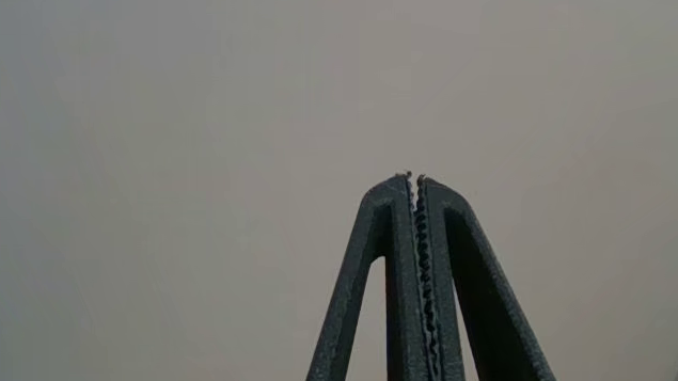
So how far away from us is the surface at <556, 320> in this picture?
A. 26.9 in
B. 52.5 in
A
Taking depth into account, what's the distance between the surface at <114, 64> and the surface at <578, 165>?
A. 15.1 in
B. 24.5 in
A
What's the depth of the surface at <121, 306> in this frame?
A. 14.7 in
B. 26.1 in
B
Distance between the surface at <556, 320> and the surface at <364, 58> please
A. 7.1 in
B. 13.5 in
B
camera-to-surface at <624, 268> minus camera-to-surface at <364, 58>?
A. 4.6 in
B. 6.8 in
A
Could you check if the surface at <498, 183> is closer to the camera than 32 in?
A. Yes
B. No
A
